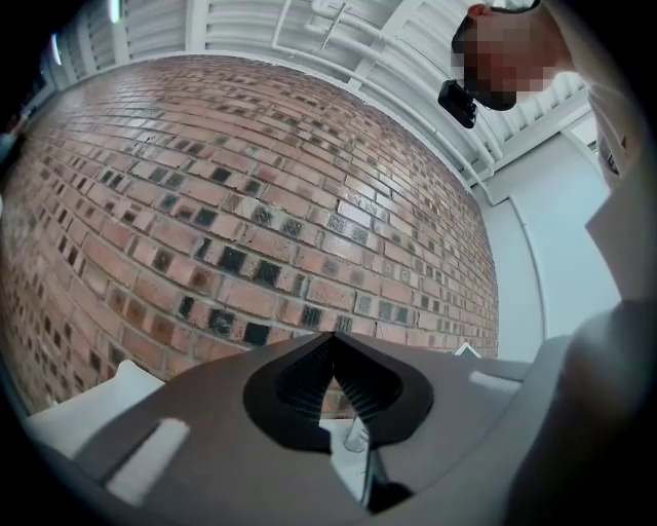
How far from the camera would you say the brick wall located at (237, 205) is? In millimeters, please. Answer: That's 314 millimetres.
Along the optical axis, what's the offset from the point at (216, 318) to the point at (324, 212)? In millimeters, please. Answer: Around 153 millimetres deeper.
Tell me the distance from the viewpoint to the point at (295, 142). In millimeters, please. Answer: Roughly 428 millimetres from the viewpoint.
